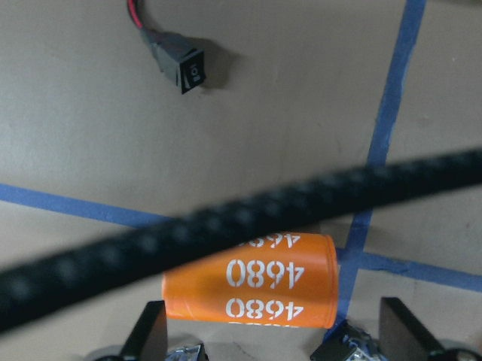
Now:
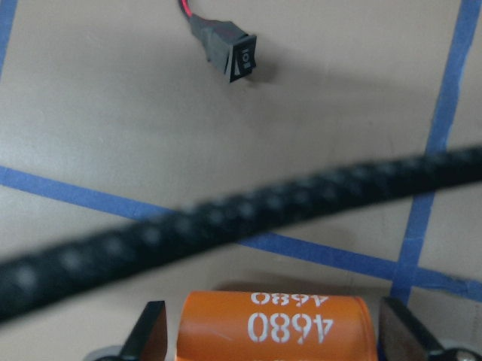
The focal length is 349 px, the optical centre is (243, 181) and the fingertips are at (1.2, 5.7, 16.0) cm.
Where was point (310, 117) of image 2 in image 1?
[263, 121]
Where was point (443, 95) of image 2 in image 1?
[387, 94]
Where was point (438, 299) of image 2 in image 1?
[381, 279]
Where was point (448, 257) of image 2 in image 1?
[390, 242]
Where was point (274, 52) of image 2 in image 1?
[225, 58]
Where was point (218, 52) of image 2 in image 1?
[168, 66]
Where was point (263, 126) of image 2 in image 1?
[218, 131]
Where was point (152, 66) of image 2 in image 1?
[108, 78]
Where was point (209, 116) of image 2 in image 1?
[167, 124]
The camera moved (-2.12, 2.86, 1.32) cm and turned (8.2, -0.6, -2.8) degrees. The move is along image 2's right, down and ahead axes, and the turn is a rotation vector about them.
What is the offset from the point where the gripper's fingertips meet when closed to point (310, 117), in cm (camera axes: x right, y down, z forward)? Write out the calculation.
Same point in image 1: (263, 121)
Lens distortion: small
With the camera's turn undone = (263, 121) rotated by (-8.2, 0.6, 2.8) degrees = (268, 173)
Disparity in y = 173 − 117 = 56 px
Pixels from centre = 173 − 181 = -8 px
Depth = (focal length × move down − pixels from centre × move ahead) / disparity = (349 × 2.86 − (-8) × 1.32) / 56 = (998.14 − (-10.56)) / 56 = 1008.7 / 56 = 18.0 cm
Right of the camera = (x − centre x) × depth / focal length = (310 − 243) × 18.0 / 349 = 3.5 cm
Down from the camera = (y − centre y) × depth / focal length = (117 − 181) × 18.0 / 349 = -3.3 cm
From the fingertips = (right, down, depth) − fingertips = (3.5, -3.3, 18.0) − (1.2, 5.7, 16.0) = (2.3, -9.0, 2.0) cm
Between the fingers? no
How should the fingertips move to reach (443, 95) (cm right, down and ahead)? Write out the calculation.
Same point in image 1: (387, 94)
Lens distortion: small
With the camera's turn undone = (387, 94) rotated by (-8.2, 0.6, 2.8) degrees = (391, 152)
Disparity in y = 152 − 95 = 57 px
Pixels from centre = 152 − 181 = -29 px
Depth = (focal length × move down − pixels from centre × move ahead) / disparity = (349 × 2.86 − (-29) × 1.32) / 57 = (998.14 − (-38.28)) / 57 = 1036.42 / 57 = 18.2 cm
Right of the camera = (x − centre x) × depth / focal length = (443 − 243) × 18.2 / 349 = 10.4 cm
Down from the camera = (y − centre y) × depth / focal length = (95 − 181) × 18.2 / 349 = -4.5 cm
From the fingertips = (right, down, depth) − fingertips = (10.4, -4.5, 18.2) − (1.2, 5.7, 16.0) = (9.2, -10.2, 2.2) cm
Between the fingers? no
